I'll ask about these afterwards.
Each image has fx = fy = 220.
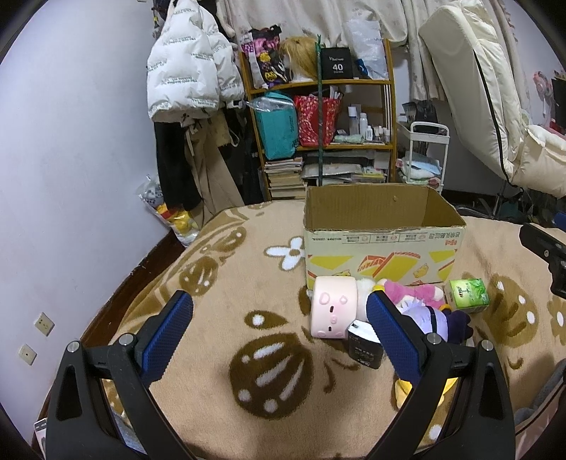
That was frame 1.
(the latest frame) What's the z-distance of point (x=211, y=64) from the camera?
646 mm

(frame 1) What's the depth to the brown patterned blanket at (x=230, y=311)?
319 mm

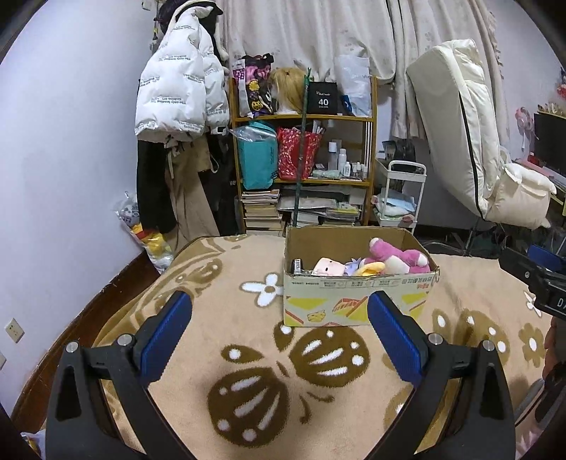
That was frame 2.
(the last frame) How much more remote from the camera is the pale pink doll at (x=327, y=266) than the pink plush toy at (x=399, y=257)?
78 mm

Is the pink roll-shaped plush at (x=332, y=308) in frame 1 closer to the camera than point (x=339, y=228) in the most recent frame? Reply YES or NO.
YES

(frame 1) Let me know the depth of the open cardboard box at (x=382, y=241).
258 mm

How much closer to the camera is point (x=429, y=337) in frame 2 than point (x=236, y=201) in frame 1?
1100 mm

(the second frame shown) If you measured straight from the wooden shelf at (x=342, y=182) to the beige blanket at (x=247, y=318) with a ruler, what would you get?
871 mm

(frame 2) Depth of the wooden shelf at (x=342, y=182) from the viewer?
1036 mm

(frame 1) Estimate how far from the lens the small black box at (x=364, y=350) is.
203 mm

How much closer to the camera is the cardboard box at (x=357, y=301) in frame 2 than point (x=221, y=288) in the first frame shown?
71 mm

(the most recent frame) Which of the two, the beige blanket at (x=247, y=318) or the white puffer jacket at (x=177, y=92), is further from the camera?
the white puffer jacket

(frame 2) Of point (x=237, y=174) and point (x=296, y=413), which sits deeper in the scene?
point (x=237, y=174)

